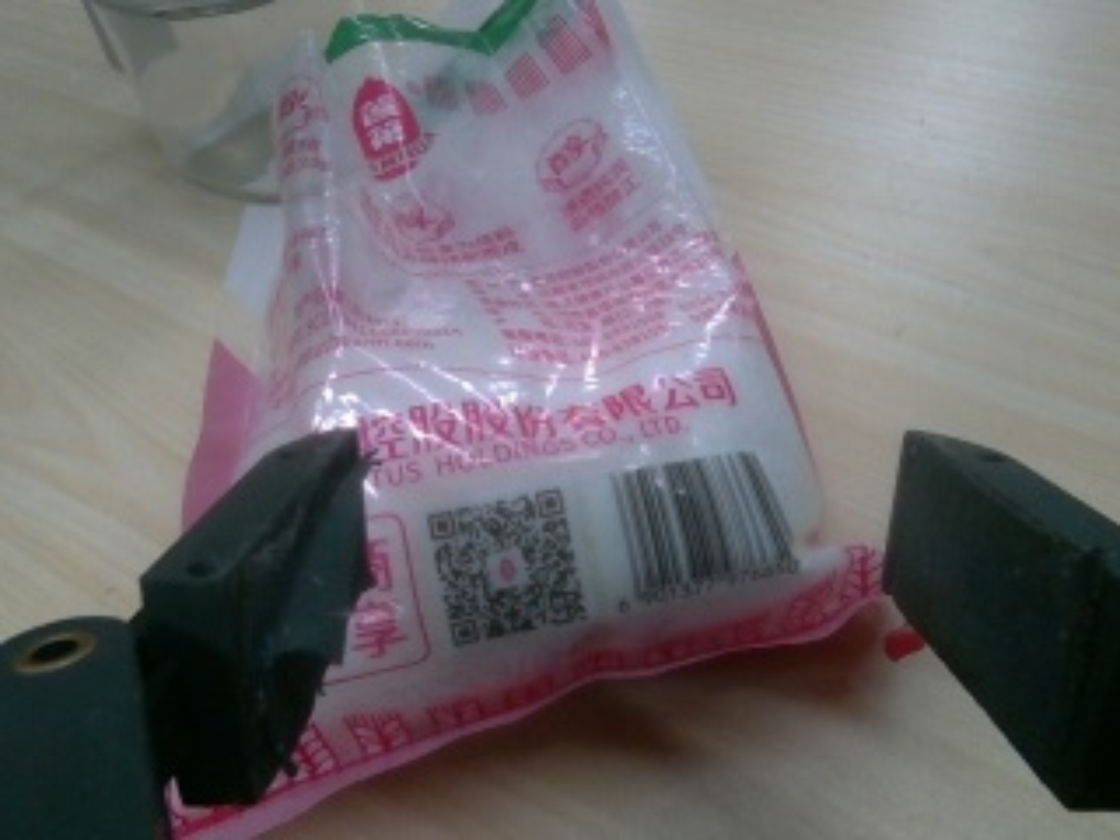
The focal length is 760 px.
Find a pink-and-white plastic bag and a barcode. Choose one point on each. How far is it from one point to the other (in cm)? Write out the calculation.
Pink-and-white plastic bag: at (512, 320), depth ≈ 15.0 cm
Barcode: at (698, 505), depth ≈ 12.2 cm
Difference across the image ≈ 4.6 cm
Depth difference = 15.0 - 12.2 = 2.8 cm
Straight-line distance = sqrt(difference across the image^2 + depth difference^2) = sqrt(4.6^2 + 2.8^2) = 5.4 cm
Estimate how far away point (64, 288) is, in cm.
25.0
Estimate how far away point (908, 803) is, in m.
0.134
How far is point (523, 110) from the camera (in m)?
0.195
